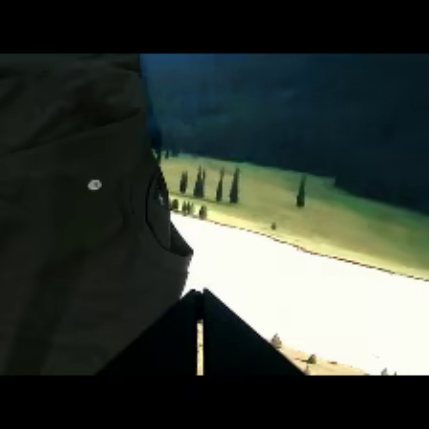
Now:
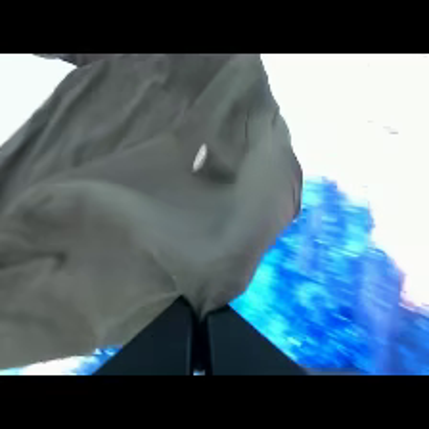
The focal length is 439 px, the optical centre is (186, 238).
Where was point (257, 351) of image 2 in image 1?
on the gripper
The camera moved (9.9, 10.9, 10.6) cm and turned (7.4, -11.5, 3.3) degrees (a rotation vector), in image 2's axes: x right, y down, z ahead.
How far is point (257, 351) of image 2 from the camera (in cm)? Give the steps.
In image 1: it moves with the camera, so can't triangulate
Depth ≈ 13.2 cm
